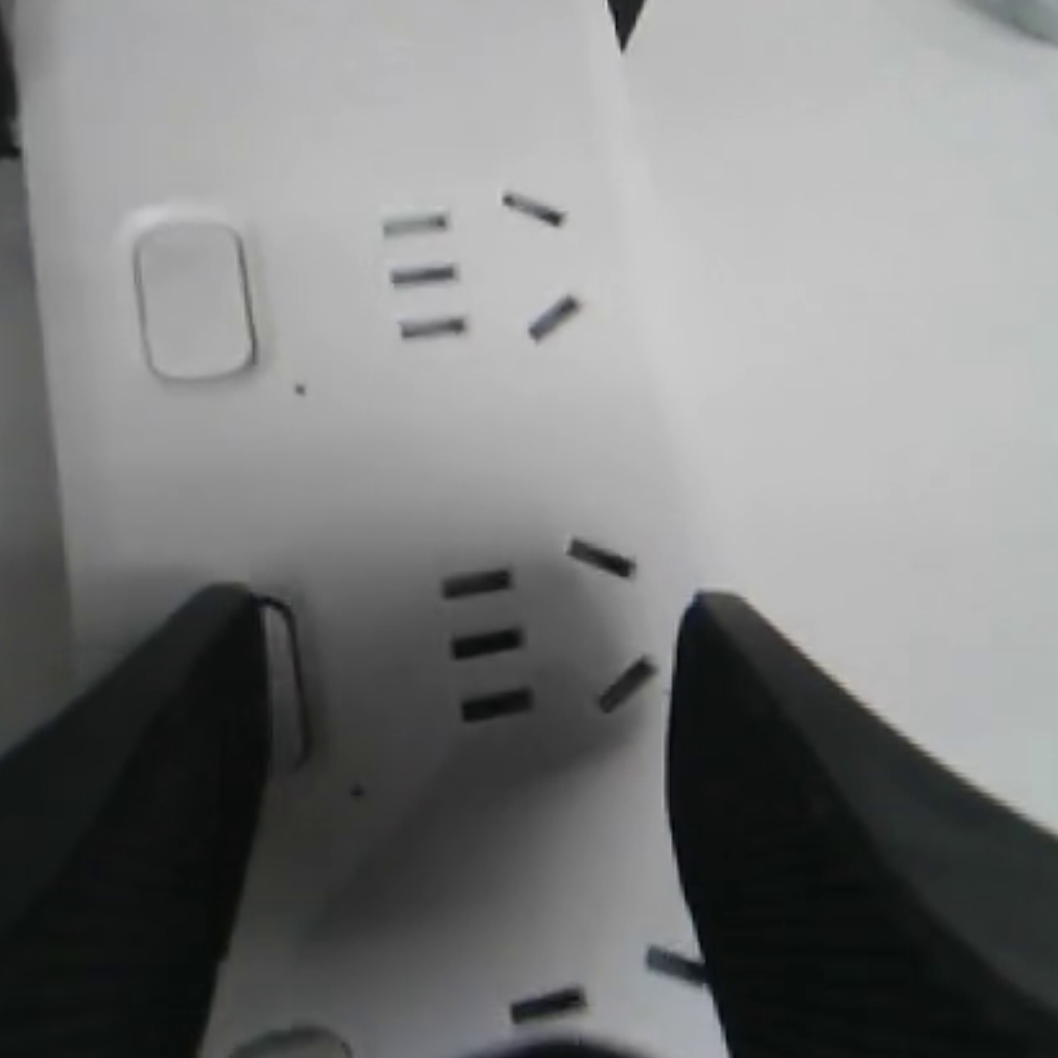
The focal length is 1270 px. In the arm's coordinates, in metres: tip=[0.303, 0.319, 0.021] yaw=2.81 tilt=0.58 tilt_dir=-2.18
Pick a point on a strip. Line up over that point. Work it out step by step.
Strip: pixel (330, 88)
Going straight down, the gripper lands at: (453, 742)
Error right in the picture ~ -0.013 m
Error up in the picture ~ 0.069 m
Picture right, in the arm's axes = (cos(yaw), sin(yaw)) = (cos(2.81), sin(2.81)) = (-0.946, 0.326)
Picture up, in the arm's axes = (-sin(yaw), cos(yaw)) = (-0.326, -0.946)
Move = error right * picture right + error up * picture up = -0.013 * (-0.946, 0.326) + 0.069 * (-0.326, -0.946) = (-0.010, -0.070) m
Goal = tip + move = (0.303, 0.319) + (-0.010, -0.070) = (0.293, 0.249) m
Length of the move = sqrt((-0.010)**2 + (-0.070)**2) = 0.071 m
Lined up already (within 0.02 m)? 0.071 >= 0.02, so no
